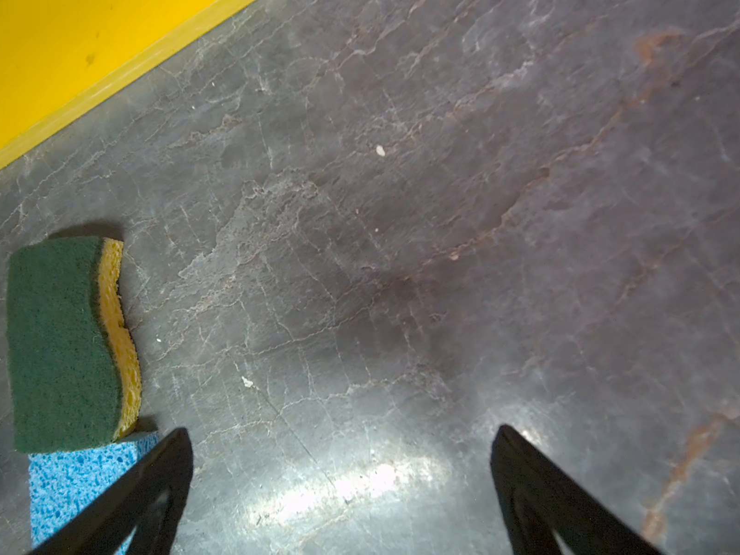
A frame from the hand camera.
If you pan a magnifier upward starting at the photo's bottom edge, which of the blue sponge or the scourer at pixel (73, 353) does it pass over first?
the blue sponge
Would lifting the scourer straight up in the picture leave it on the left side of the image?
yes
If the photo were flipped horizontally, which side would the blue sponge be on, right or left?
right
